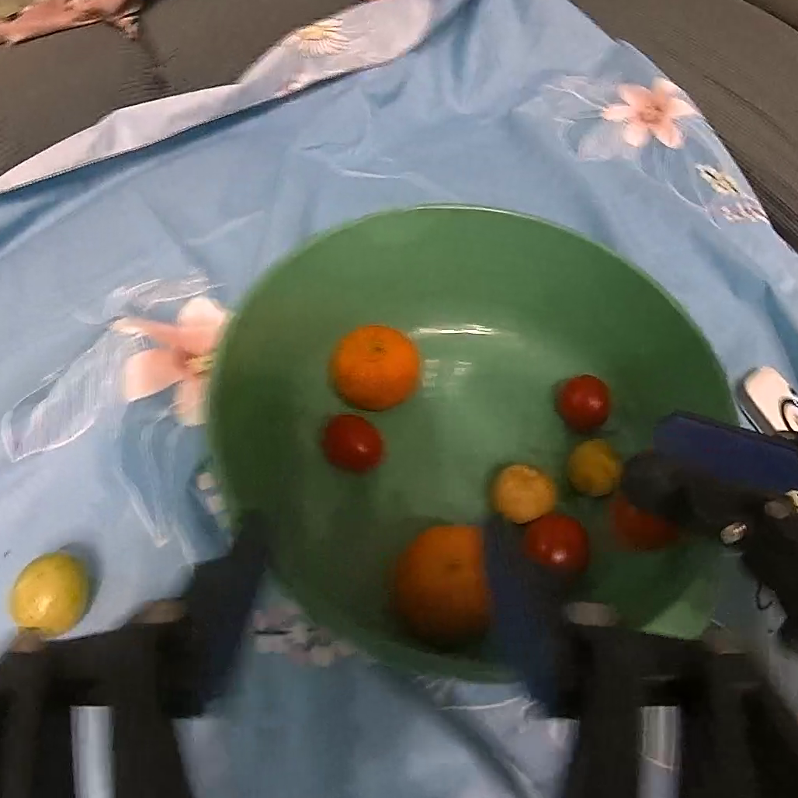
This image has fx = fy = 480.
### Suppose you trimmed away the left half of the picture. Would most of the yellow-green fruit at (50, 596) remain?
No

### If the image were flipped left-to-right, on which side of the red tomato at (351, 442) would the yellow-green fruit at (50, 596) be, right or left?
Right

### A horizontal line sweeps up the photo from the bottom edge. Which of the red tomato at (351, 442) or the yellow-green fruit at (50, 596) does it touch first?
The yellow-green fruit

